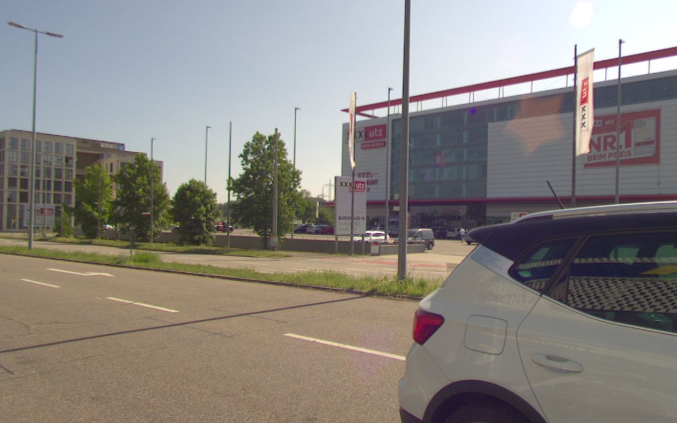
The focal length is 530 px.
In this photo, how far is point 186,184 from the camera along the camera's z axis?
185ft

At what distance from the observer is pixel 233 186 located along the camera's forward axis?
147 feet

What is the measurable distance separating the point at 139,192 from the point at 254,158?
23676 mm

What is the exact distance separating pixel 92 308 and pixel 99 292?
2.74 meters

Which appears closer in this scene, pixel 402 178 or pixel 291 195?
pixel 402 178

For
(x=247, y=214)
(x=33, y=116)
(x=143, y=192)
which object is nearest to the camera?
(x=33, y=116)

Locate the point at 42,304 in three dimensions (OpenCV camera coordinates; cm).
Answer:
(-583, 179, 1120)

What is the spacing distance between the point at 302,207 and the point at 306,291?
35.9m

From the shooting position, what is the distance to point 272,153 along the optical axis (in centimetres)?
4788

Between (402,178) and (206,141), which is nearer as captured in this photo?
(402,178)

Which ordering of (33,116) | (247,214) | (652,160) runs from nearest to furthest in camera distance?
(33,116), (247,214), (652,160)

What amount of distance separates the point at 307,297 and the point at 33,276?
1102cm

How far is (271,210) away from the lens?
45454 mm

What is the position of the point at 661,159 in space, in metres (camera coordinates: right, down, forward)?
(47.76, -7.48, 74.98)

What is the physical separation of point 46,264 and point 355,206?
72.8ft

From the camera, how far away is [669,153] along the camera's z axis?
74.1 meters

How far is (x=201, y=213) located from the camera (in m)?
54.9

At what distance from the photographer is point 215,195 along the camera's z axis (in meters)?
57.6

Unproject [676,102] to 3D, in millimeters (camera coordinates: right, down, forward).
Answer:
(49321, -15536, 73696)

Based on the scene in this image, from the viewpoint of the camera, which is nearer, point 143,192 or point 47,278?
point 47,278

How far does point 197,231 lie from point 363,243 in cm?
1802

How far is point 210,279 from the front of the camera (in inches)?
589

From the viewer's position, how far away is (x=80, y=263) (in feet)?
75.0
